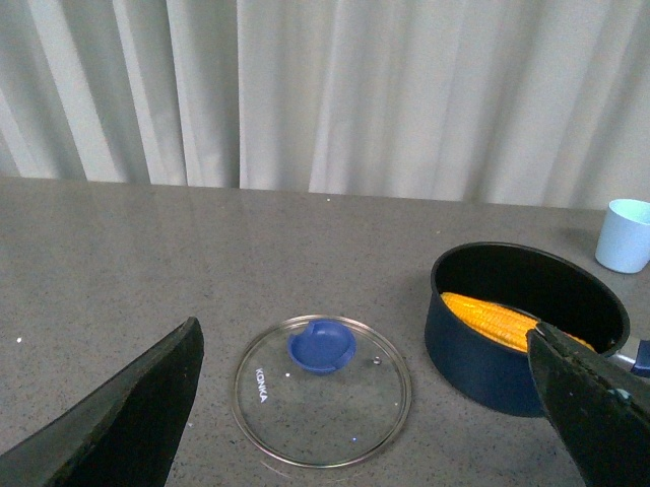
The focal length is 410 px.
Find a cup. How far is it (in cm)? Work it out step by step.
Location: (624, 242)
Endpoints: (622, 199), (622, 272)
Span in pixels = 272 − 199 = 73 px
Physical span ≈ 10.2 cm
Depth = focal length × physical span ÷ span in pixels = 410 × 10.2 ÷ 73 = 57.3 cm
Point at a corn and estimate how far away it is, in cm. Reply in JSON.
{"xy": [506, 327], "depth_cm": 36.8}
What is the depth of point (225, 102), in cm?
68.0
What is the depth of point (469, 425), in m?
0.35
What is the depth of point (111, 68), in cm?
66.9
